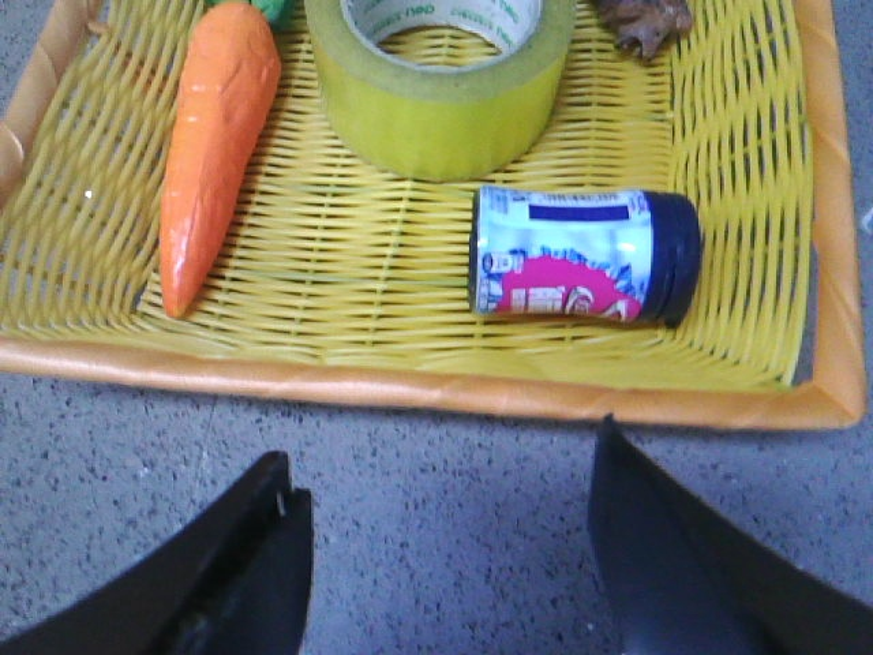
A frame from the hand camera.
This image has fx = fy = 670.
(1) Could you work out how far sideways the hand has to go to line up with the tape in cm?
Solution: 0.2 centimeters to the left
(2) In the wrist camera image, what side-to-side and up-down translation aligns the tool tip with the toy carrot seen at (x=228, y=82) in cm?
Solution: 9.0 centimeters to the left; 6.1 centimeters up
(3) I need to line up with the yellow basket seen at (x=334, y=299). How far sideways in cm?
Solution: 4.4 centimeters to the left
(4) What is the depth gap between the gripper fingertips and the toy carrot, along the approach direction only in cm?
Solution: Approx. 19.9 centimeters
